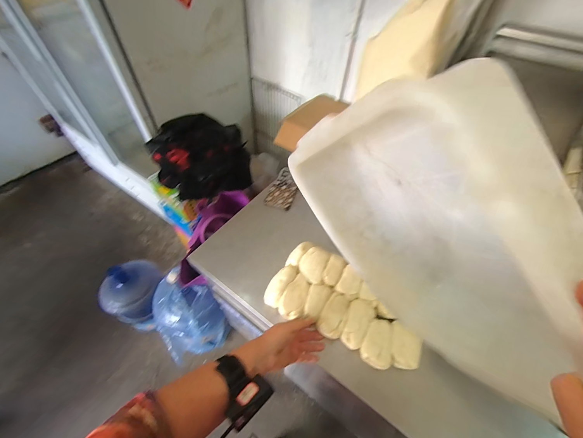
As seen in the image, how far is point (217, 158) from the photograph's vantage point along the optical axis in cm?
93.1

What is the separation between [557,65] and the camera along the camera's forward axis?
43.8 centimetres

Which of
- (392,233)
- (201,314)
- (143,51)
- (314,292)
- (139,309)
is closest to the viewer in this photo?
(392,233)

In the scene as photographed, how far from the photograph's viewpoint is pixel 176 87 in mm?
942

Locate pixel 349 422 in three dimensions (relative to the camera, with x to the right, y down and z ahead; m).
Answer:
(0.249, 0.871, 1.081)

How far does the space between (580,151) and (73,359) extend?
1.837 m

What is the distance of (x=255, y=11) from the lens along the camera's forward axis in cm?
101.2

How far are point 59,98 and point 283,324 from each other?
1631 mm

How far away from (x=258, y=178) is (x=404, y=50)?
80.6 centimetres

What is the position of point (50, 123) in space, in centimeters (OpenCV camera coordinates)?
(-166.5, -65.9, 174.3)

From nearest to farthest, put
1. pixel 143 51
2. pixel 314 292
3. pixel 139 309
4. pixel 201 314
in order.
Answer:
pixel 314 292
pixel 143 51
pixel 201 314
pixel 139 309

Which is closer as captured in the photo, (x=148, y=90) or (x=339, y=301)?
(x=339, y=301)

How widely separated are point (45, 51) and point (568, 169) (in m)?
1.819

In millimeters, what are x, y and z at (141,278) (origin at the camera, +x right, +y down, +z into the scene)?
(-641, 255, 1078)

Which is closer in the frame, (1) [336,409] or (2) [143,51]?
(2) [143,51]

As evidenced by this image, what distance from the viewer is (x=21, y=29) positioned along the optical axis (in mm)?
1024

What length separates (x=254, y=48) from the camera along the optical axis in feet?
3.670

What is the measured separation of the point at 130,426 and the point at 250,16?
130.0cm

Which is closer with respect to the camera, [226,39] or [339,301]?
[339,301]

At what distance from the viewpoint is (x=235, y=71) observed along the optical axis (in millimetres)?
1136

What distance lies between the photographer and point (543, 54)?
44.1 centimetres

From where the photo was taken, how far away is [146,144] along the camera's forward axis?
0.952 metres

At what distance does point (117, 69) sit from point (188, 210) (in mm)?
500
